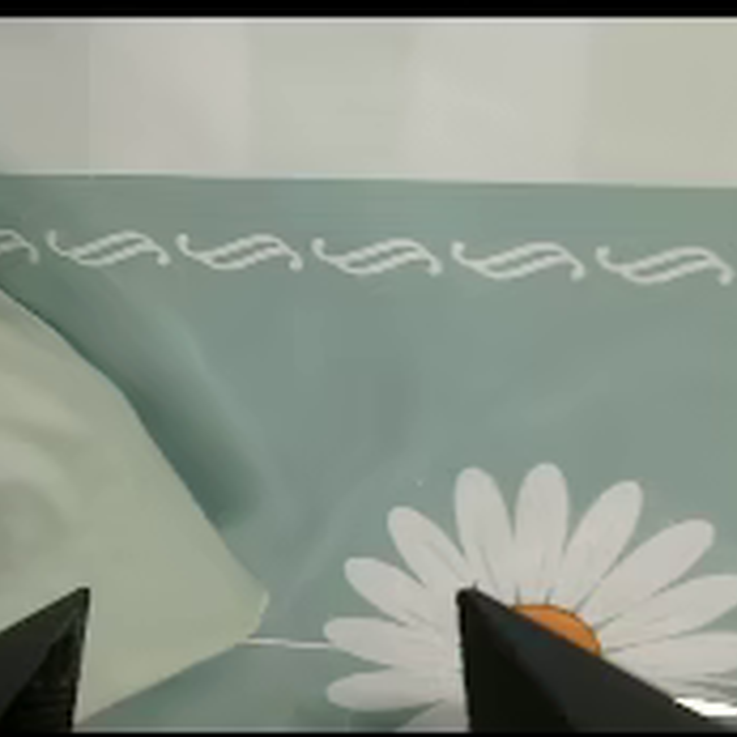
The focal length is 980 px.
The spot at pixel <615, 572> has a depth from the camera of 28.4 cm.
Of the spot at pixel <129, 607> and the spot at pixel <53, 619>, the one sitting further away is the spot at pixel <129, 607>.
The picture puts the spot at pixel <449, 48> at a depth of 24.7 cm.
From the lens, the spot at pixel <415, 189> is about 25.8 cm away.
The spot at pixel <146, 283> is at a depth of 26.7 cm.
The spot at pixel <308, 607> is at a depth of 29.5 cm.
